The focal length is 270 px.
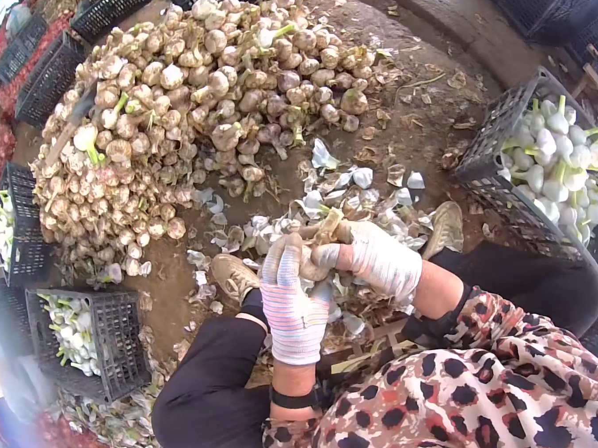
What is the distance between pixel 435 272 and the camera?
290mm

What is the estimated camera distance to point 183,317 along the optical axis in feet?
2.38

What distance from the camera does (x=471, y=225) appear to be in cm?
67.4

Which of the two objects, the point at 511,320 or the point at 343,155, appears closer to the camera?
the point at 511,320

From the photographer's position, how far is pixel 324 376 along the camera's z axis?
1.224ft

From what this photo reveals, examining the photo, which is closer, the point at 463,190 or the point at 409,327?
the point at 409,327

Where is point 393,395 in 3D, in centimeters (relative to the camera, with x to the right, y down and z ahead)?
(9.5, 18.4, 23.5)

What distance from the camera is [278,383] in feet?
1.03

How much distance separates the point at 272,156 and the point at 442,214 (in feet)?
1.56

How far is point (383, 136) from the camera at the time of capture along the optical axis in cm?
70.1

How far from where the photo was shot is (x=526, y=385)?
0.434 ft

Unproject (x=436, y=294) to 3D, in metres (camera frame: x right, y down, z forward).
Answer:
(0.162, 0.085, 0.287)

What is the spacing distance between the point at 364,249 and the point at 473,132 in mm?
628

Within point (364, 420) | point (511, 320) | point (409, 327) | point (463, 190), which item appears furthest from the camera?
point (463, 190)

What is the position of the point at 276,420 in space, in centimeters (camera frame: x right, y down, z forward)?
(-4.2, 26.8, 30.4)

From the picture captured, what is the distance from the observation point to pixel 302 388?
0.998 ft

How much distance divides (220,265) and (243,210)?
16.4 cm

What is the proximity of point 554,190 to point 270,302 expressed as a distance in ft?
2.09

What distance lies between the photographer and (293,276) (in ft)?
0.99

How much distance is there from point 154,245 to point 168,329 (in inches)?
10.12

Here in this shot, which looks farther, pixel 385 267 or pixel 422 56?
pixel 422 56

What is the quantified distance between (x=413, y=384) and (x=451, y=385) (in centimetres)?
4.2

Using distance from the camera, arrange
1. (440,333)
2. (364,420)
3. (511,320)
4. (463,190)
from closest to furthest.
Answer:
(364,420), (511,320), (440,333), (463,190)
